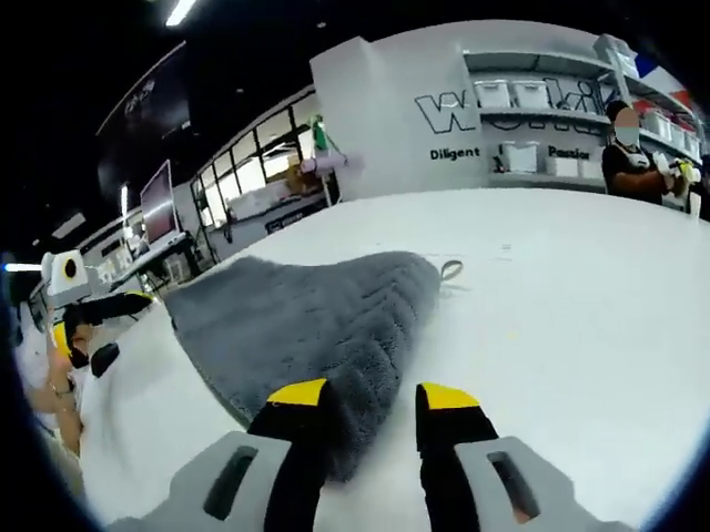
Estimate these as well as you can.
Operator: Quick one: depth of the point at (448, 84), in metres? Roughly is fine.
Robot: 1.70 m
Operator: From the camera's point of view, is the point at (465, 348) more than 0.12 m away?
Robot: Yes
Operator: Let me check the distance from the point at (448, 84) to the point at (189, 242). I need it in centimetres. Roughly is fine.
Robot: 259 cm
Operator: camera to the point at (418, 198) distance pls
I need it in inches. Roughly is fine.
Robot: 30 in
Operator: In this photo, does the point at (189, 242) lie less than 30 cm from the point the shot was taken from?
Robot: No
